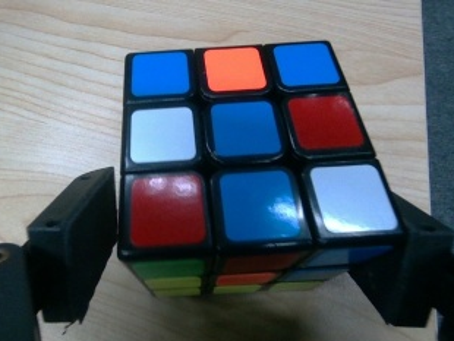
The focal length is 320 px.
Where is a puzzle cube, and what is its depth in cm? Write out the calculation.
Pixel: (257, 205)
Endpoints: (122, 175), (376, 161)
Size in the image = √((376 − 122)² + (175 − 161)²) = 254 px
True size ≈ 5.3 cm
Depth = focal length × true size ÷ size in the image = 320 × 5.3 ÷ 254 = 6.7 cm
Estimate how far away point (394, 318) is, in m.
0.066
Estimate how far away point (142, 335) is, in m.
0.103
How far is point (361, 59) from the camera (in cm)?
15.8
